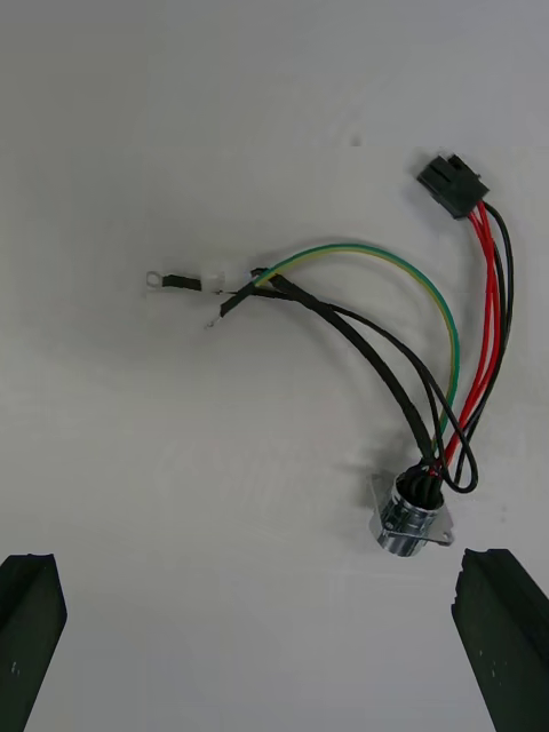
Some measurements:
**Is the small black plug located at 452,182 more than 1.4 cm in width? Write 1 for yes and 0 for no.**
1

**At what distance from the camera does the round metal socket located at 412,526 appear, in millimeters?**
around 201 mm

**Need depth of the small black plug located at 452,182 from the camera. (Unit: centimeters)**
around 18.7 cm

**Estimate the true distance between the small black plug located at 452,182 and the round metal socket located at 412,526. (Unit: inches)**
around 5.9 in

